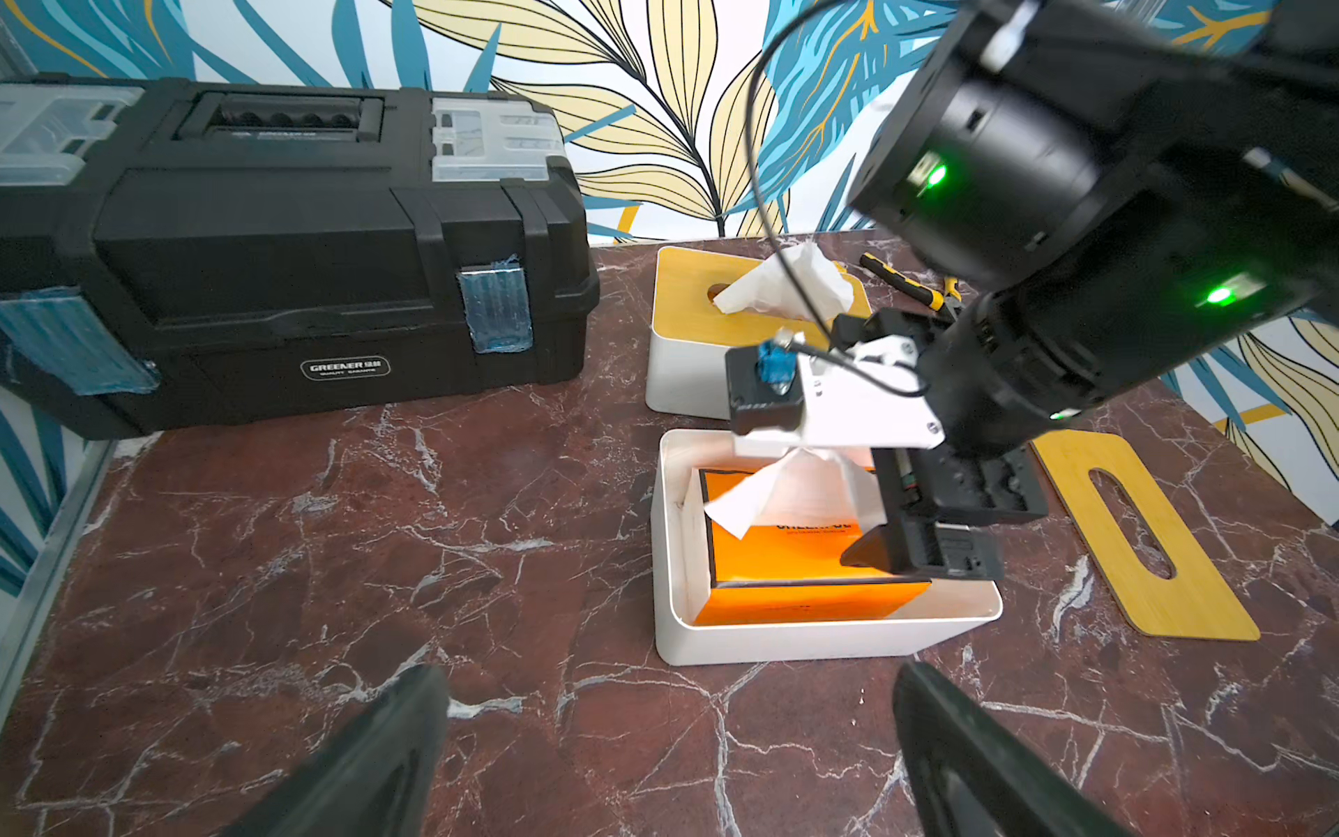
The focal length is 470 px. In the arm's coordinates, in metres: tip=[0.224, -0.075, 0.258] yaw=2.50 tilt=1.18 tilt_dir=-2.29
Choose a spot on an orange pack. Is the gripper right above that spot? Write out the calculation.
Orange pack: at (778, 577)
Where the gripper would land: (597, 787)
Offset right in the image: about 0.096 m
Offset up in the image: about 0.090 m
Image right, in the arm's axes = (cos(yaw), sin(yaw)) = (cos(2.50), sin(2.50)) = (-0.801, 0.598)
Image up, in the arm's axes = (-sin(yaw), cos(yaw)) = (-0.598, -0.801)
Move = offset right * image right + offset up * image up = 0.096 * (-0.801, 0.598) + 0.090 * (-0.598, -0.801) = (-0.131, -0.015) m
Goal = tip + move = (0.224, -0.075) + (-0.131, -0.015) = (0.093, -0.090) m
Distance to move = sqrt((-0.131)^2 + (-0.015)^2) = 0.132 m
Lined up (within 0.02 m)? 0.132 >= 0.02, so no
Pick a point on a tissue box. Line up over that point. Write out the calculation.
Tissue box: at (694, 333)
Where the gripper would land: (597, 787)
Offset right in the image: about 0.051 m
Offset up in the image: about 0.285 m
Image right, in the arm's axes = (cos(yaw), sin(yaw)) = (cos(2.50), sin(2.50)) = (-0.801, 0.598)
Image up, in the arm's axes = (-sin(yaw), cos(yaw)) = (-0.598, -0.801)
Move = offset right * image right + offset up * image up = 0.051 * (-0.801, 0.598) + 0.285 * (-0.598, -0.801) = (-0.211, -0.198) m
Goal = tip + move = (0.224, -0.075) + (-0.211, -0.198) = (0.013, -0.273) m
Distance to move = sqrt((-0.211)^2 + (-0.198)^2) = 0.289 m
Lined up to begin with (within 0.02 m)? 0.289 >= 0.02, so no
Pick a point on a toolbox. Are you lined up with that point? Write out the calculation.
Toolbox: at (267, 251)
Where the gripper would land: (597, 787)
Offset right in the image: about -0.238 m
Offset up in the image: about 0.243 m
Image right, in the arm's axes = (cos(yaw), sin(yaw)) = (cos(2.50), sin(2.50)) = (-0.801, 0.598)
Image up, in the arm's axes = (-sin(yaw), cos(yaw)) = (-0.598, -0.801)
Move = offset right * image right + offset up * image up = -0.238 * (-0.801, 0.598) + 0.243 * (-0.598, -0.801) = (0.045, -0.337) m
Goal = tip + move = (0.224, -0.075) + (0.045, -0.337) = (0.269, -0.412) m
Distance to move = sqrt(0.045^2 + (-0.337)^2) = 0.340 m
Lined up (within 0.02 m)? 0.340 >= 0.02, so no
